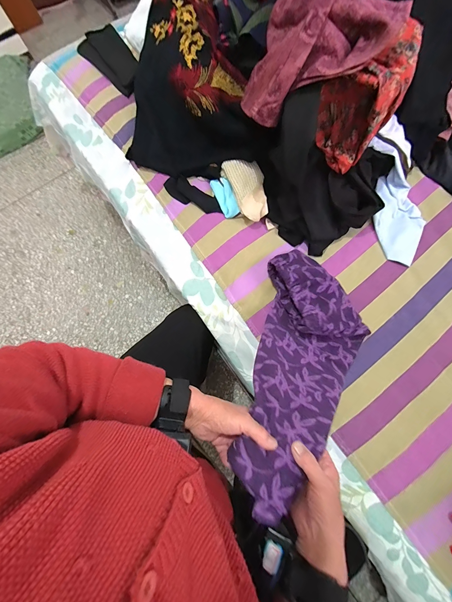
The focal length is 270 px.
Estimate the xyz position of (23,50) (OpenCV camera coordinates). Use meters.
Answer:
(-1.239, -1.537, 1.642)

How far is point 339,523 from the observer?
305 mm

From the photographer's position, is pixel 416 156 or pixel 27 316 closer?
pixel 416 156

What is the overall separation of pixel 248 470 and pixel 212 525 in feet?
0.373

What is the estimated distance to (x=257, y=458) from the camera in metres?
0.337

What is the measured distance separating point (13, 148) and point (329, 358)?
193.3cm

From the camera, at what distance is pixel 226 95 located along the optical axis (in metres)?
0.539

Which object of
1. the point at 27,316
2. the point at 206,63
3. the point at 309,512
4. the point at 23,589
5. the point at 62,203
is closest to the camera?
the point at 23,589

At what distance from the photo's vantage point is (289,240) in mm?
625

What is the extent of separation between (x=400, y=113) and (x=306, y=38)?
324 millimetres

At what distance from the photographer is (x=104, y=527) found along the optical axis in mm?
169

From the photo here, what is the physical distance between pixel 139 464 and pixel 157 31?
2.717 ft

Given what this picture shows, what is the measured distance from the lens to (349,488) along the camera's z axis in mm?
485

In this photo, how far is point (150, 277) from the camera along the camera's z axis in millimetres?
1182

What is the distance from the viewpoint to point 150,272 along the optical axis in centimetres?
119.1

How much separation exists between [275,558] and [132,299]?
3.336 feet

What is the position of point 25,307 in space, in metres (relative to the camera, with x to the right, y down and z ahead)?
(-0.876, 0.027, 1.169)

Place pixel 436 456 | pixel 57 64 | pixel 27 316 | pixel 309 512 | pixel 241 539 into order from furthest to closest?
pixel 27 316, pixel 57 64, pixel 436 456, pixel 241 539, pixel 309 512

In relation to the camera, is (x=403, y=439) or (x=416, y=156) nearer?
(x=403, y=439)

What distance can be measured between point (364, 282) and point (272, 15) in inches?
19.88

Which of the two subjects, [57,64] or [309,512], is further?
[57,64]

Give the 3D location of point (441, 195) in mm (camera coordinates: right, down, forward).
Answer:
(531, -261, 663)

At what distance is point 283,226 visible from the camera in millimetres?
625
